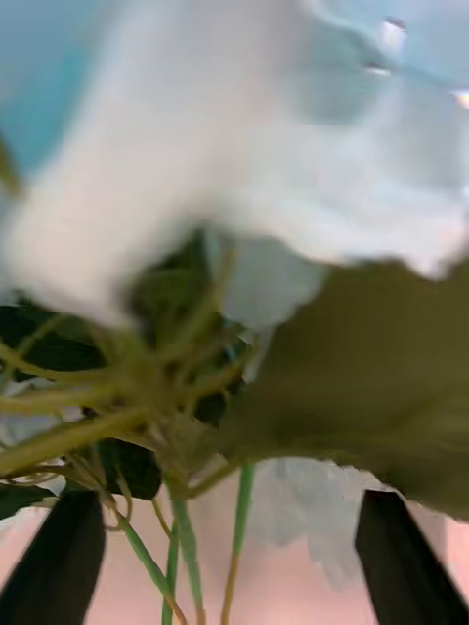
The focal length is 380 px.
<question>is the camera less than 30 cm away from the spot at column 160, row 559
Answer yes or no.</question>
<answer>Yes</answer>
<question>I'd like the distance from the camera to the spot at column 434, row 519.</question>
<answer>20.8 cm</answer>
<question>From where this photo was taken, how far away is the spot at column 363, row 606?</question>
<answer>19.6 cm</answer>
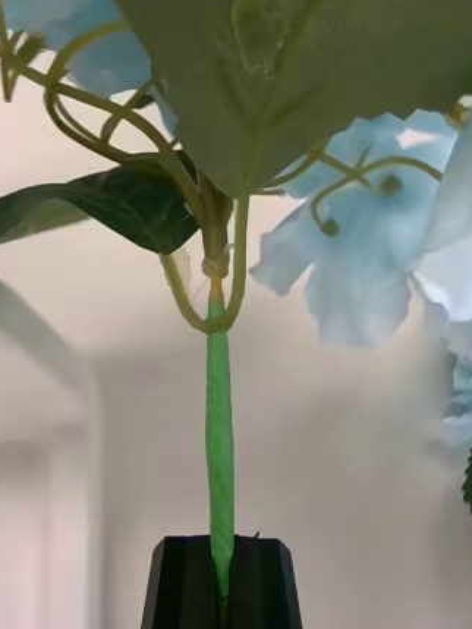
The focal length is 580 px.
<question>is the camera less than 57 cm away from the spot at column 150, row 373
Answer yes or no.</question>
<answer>Yes</answer>
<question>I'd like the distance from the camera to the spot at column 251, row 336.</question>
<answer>28.8 cm</answer>
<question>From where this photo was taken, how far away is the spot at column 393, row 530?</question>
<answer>27.1 cm</answer>
